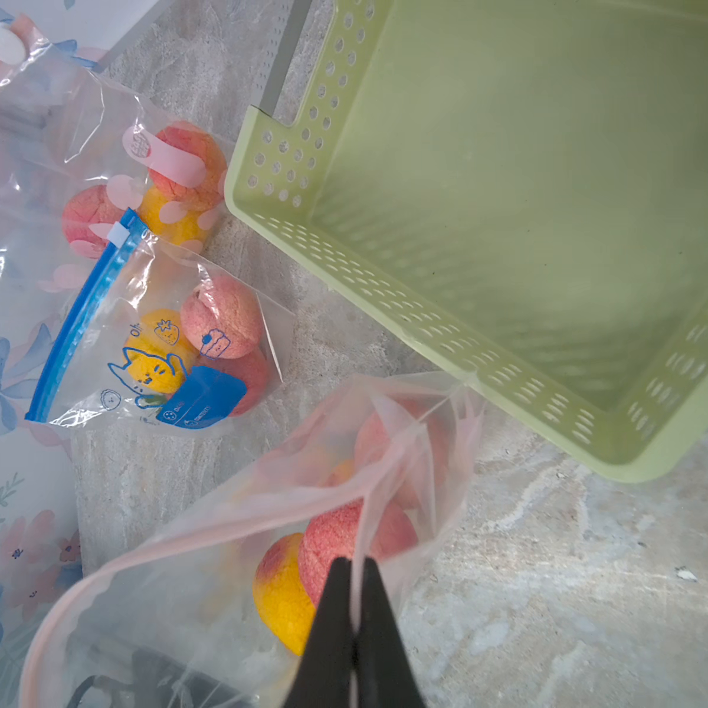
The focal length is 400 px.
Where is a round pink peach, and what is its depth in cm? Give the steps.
Position in the image: (223, 325)
Edges: (197, 347), (253, 291)
Size in the image = sqrt((253 - 197)^2 + (347 - 291)^2) = 79 px
Actual size: about 5.8 cm
Distance from the camera = focal length * actual size / size in the image = 400 * 5.8 / 79 = 29.4 cm
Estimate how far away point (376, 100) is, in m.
0.32
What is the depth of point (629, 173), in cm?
23.4
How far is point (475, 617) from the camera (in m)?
0.29
